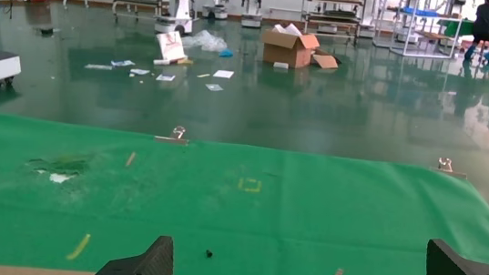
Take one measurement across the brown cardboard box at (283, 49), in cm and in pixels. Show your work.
Real span ≈ 57.6 cm
Edge pixels: (264, 47), (311, 52)
Apparent span = √((311 − 264)² + (52 − 47)²) = 47 px
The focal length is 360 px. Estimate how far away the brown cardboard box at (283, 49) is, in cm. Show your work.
Distance = focal length × real span ÷ apparent span = 360 × 57.6 ÷ 47 = 441.2 cm
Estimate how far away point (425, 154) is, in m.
2.863
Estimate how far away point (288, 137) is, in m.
2.801
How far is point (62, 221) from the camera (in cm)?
50.2
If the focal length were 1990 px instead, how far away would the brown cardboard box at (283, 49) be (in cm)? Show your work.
Distance = focal length × real span ÷ apparent span = 1990 × 57.6 ÷ 47 = 2438.8 cm
